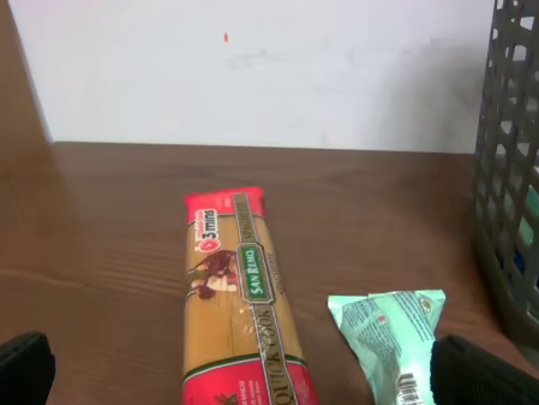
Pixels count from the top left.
Question: Is the gripper going to be short of the green packet even after moving 3 inches in the direction it points?
Answer: Yes

Question: left or right to line up w/ the green packet?
Answer: Right

